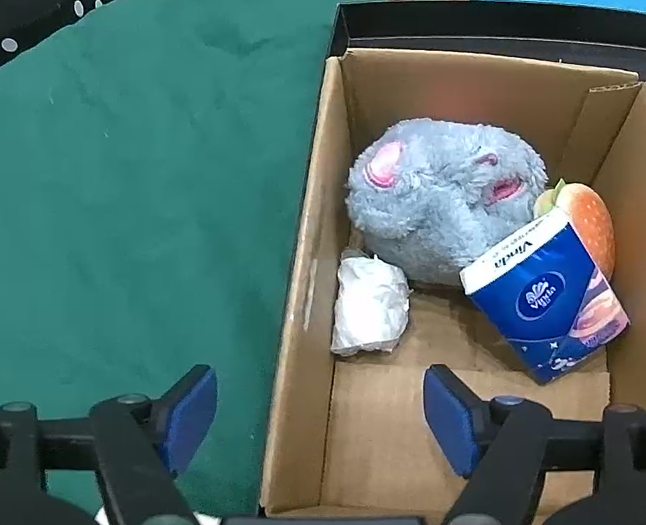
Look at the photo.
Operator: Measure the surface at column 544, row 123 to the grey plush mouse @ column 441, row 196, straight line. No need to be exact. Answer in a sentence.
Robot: The distance is about 8 centimeters.
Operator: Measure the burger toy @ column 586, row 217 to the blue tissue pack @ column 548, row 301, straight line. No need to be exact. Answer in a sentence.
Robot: The distance is about 5 centimeters.
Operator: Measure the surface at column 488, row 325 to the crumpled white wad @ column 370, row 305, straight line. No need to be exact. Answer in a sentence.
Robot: The distance is about 7 centimeters.
